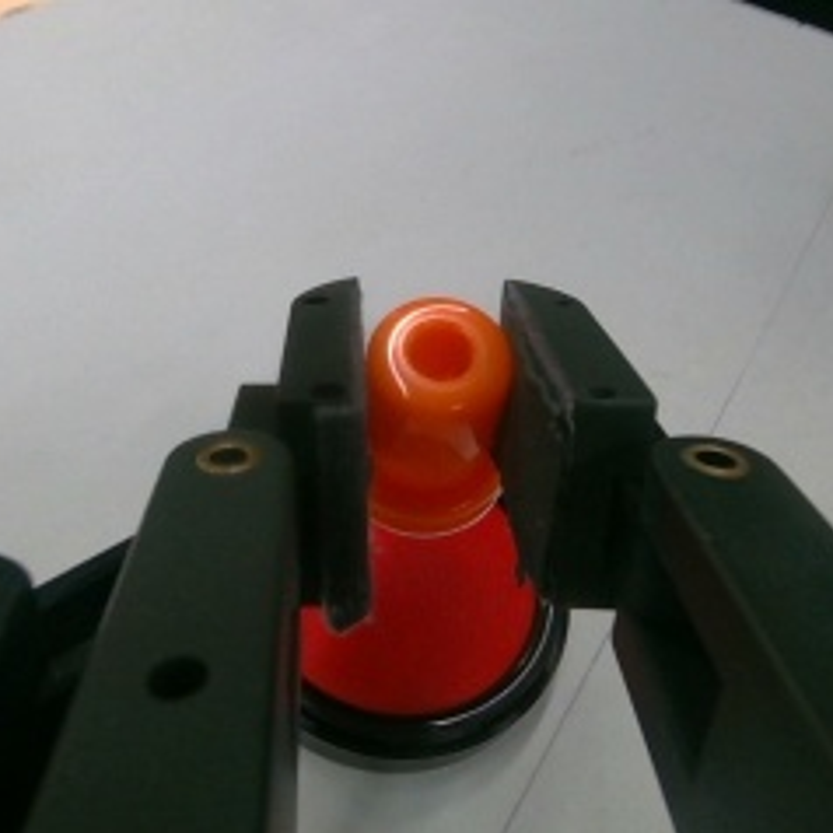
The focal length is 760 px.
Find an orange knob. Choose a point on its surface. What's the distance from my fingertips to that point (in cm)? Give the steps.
Where the fingertips would meet: pixel (411, 387), depth: about 10.8 cm
Orange knob: pixel (435, 348), depth: about 9.6 cm
Forward = object depth - fingertip depth = 9.6 - 10.8 = -1.2 cm
Right of the fingertips: about 0.3 cm
Down from the fingertips: about -0.4 cm
Straight-line distance = sqrt(forward^2 + right^2 + down^2) = sqrt((-1.2)^2 + 0.3^2 + (-0.4)^2) = 1.3 cm
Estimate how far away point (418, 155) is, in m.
0.263
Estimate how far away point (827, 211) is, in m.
0.274
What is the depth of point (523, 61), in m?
0.318
